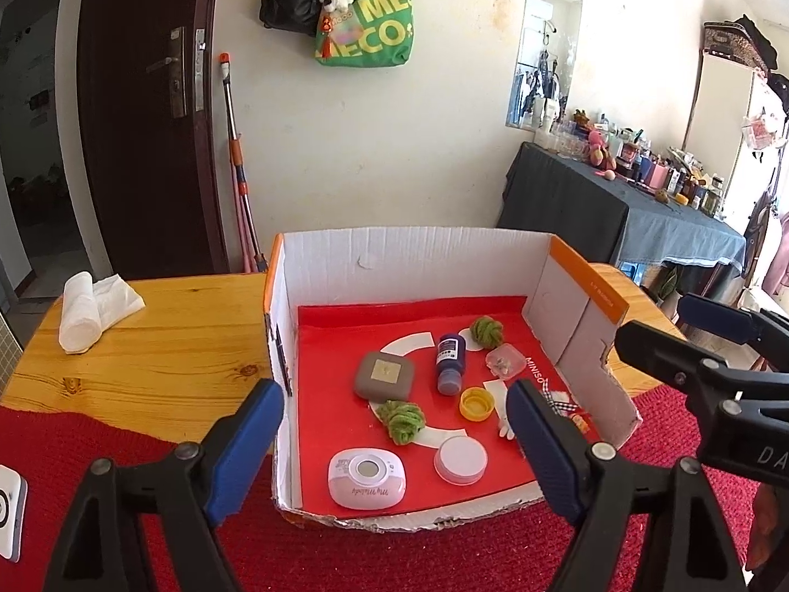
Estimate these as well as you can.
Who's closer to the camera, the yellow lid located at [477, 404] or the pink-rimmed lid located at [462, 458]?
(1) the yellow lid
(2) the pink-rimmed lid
(2) the pink-rimmed lid
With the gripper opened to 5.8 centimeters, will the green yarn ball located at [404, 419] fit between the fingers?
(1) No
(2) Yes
(2) Yes
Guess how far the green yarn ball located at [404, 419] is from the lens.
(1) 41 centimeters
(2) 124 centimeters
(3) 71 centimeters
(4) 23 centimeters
(4) 23 centimeters
